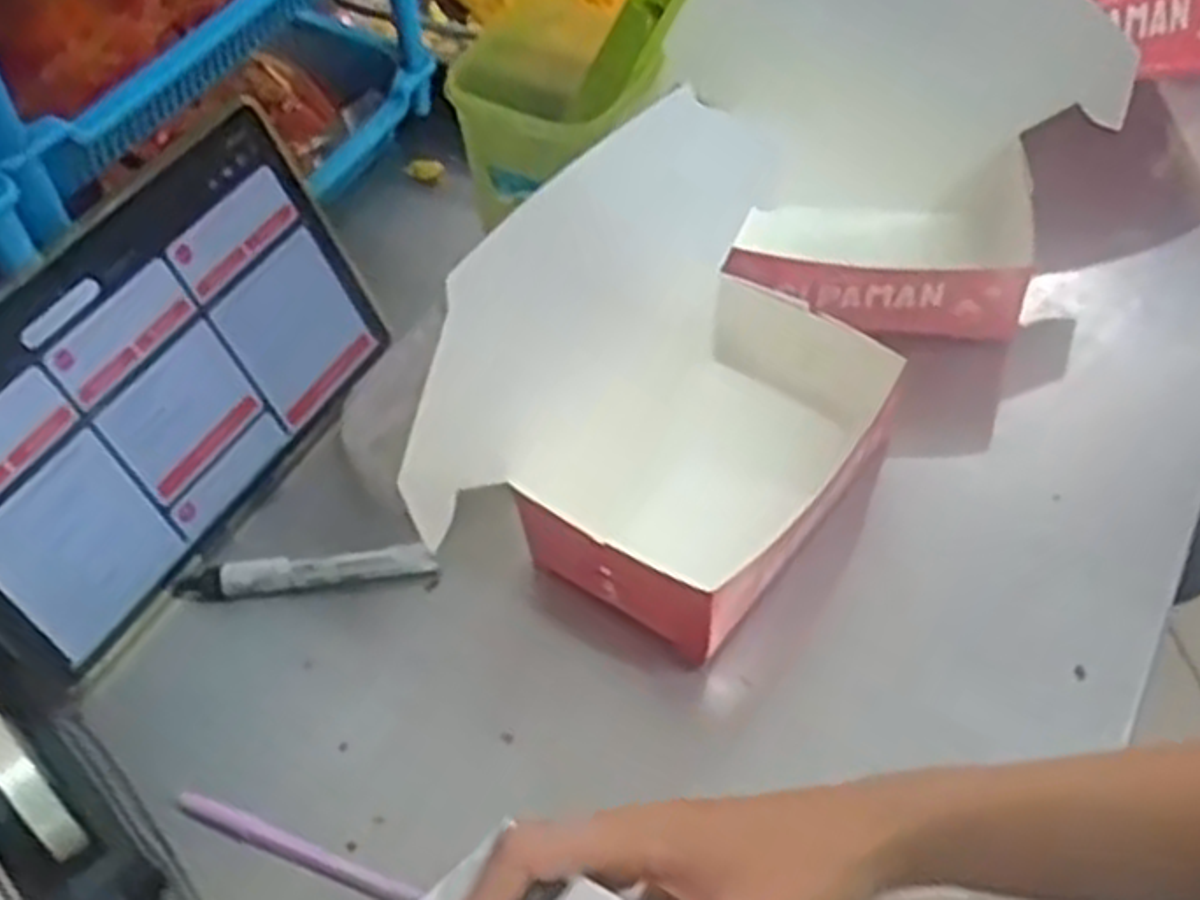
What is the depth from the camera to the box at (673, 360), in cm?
57.1
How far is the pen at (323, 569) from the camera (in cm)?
61.6
